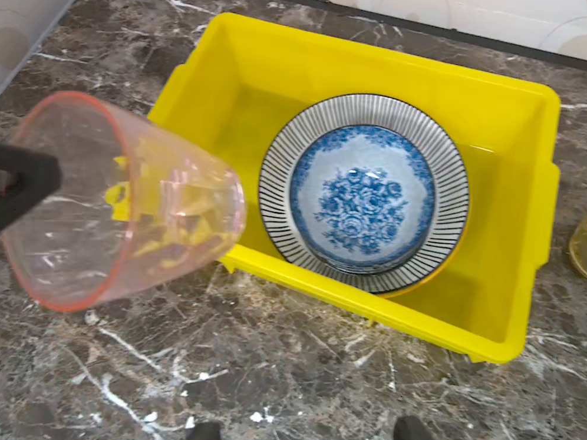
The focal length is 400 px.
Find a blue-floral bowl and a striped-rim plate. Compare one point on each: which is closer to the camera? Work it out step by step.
Blue-floral bowl: at (360, 200), depth ≈ 36.4 cm
Striped-rim plate: at (273, 182), depth ≈ 40.4 cm
Depths: 36.4 < 40.4
Closer to the camera: blue-floral bowl
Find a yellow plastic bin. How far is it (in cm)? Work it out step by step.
Position in the image: (354, 47)
Opposite edges: (322, 301), (381, 48)
Size in the image = √((381 - 322)² + (301 - 48)²) = 260 px
Real size ≈ 24.2 cm
Depth = focal length × real size / size in the image = 400 × 24.2 / 260 = 37.2 cm
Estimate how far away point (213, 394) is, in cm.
38.2
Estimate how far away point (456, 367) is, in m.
0.375
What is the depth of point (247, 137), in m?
0.486
